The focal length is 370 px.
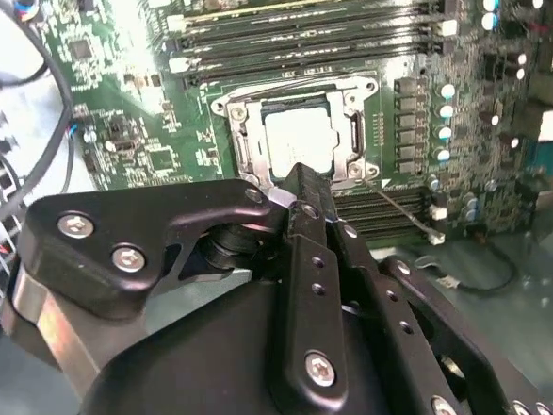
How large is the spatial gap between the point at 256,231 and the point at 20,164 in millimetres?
244

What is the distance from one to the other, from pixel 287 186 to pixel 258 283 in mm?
77

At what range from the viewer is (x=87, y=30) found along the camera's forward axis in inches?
8.60

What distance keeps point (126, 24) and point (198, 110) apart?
0.063 m

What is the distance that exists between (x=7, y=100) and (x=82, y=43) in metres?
0.074

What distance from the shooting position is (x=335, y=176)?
25.1cm

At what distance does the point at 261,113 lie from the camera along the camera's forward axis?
233mm

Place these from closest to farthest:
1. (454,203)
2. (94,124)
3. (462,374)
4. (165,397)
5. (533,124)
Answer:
(165,397)
(462,374)
(533,124)
(94,124)
(454,203)

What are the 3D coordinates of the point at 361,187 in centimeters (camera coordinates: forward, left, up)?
(26.2, -6.0, 1.4)

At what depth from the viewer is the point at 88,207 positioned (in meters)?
0.080

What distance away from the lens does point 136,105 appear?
9.37 inches

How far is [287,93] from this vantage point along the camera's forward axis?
230 mm

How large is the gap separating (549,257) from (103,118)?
0.289m

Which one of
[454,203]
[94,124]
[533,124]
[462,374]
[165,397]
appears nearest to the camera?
[165,397]

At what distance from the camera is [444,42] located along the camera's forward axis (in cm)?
20.1

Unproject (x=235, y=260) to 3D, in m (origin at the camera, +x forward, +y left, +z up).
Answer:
(0.115, 0.012, -0.016)

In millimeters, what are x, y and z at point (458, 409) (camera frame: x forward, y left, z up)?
(69, -34, -38)

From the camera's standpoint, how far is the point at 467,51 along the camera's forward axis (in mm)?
220

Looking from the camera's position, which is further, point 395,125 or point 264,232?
point 395,125

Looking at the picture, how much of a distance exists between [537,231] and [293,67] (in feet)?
0.667

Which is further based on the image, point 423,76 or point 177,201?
point 423,76

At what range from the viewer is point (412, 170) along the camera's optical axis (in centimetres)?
24.9
